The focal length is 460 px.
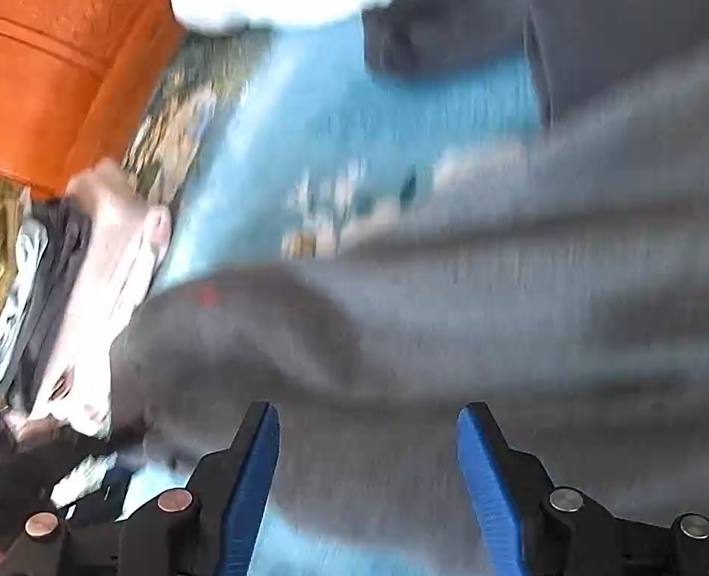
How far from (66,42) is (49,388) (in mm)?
692

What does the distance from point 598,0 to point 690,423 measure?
16.1 centimetres

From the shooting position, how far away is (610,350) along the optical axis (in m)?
0.137

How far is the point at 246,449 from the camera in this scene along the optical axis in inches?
3.72

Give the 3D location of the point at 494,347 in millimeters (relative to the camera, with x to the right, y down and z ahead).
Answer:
(52, 22, 165)

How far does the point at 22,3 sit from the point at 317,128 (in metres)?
0.805

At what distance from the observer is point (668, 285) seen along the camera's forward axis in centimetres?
12.2

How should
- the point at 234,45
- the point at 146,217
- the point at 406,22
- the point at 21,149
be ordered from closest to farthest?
the point at 406,22
the point at 146,217
the point at 234,45
the point at 21,149

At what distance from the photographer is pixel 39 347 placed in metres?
0.461

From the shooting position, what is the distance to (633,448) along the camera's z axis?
0.394 ft

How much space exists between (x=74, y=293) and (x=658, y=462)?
56.0cm

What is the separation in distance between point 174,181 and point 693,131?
607 millimetres

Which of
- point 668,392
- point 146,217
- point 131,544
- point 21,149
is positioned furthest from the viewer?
point 21,149

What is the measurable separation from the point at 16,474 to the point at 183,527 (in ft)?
0.891

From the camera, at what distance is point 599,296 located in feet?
0.448

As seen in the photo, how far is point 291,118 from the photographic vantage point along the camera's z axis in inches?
15.83

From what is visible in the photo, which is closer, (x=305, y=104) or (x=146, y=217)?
(x=305, y=104)

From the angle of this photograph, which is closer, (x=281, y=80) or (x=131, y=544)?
(x=131, y=544)

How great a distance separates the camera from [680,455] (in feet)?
0.359

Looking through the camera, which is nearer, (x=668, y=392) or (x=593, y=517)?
(x=593, y=517)

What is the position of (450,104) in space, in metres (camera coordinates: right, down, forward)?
(0.059, -0.113, 0.263)

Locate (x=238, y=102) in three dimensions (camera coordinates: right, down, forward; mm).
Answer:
(-140, -223, 513)

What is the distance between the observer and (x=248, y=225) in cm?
40.0
